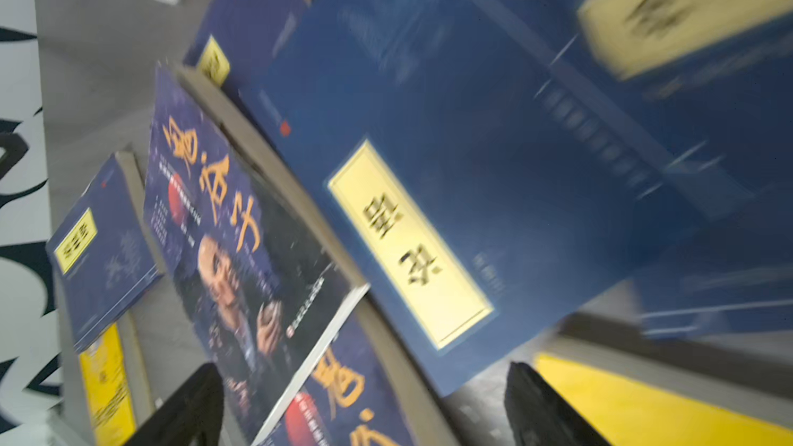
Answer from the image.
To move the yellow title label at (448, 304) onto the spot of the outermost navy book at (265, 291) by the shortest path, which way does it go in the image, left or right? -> left
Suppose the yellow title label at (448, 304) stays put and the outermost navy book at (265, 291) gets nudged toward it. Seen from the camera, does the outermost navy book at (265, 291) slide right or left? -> right
